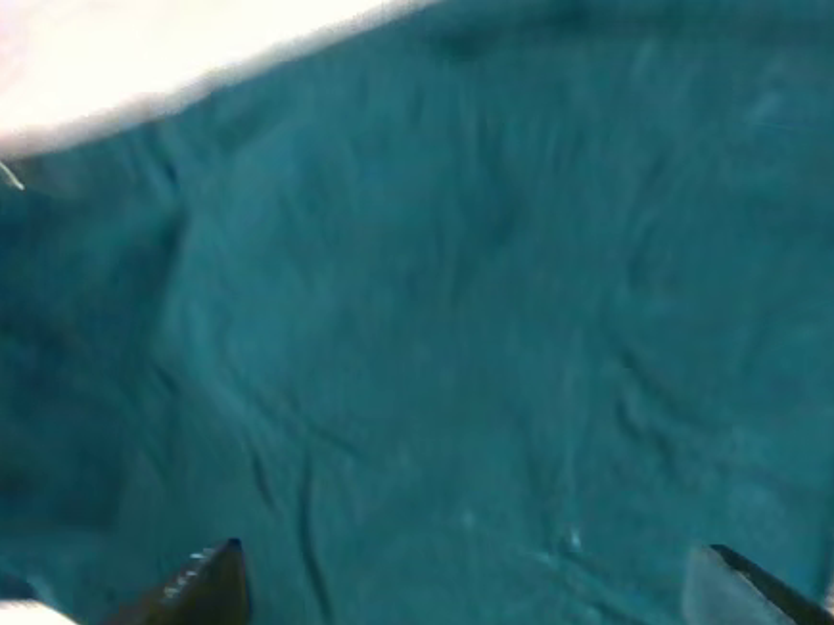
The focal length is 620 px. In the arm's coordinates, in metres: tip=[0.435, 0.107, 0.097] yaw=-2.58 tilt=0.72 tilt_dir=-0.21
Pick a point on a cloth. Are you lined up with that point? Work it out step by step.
Cloth: pixel (507, 288)
Spot straight below the gripper: (671, 479)
Error right in the picture ≈ -0.056 m
Error up in the picture ≈ 0.060 m
Picture right, in the arm's axes = (cos(yaw), sin(yaw)) = (cos(-2.58), sin(-2.58)) = (-0.846, -0.533)
Picture up, in the arm's axes = (-sin(yaw), cos(yaw)) = (0.533, -0.846)
Move = error right × picture right + error up × picture up = -0.056 × (-0.846, -0.533) + 0.060 × (0.533, -0.846) = (0.079, -0.021) m
Target = tip + move = (0.435, 0.107) + (0.079, -0.021) = (0.514, 0.086) m
Length of the move = √(0.079² + (-0.021)²) = 0.082 m
Lined up (within 0.02 m)? 0.082 ≥ 0.02, so no
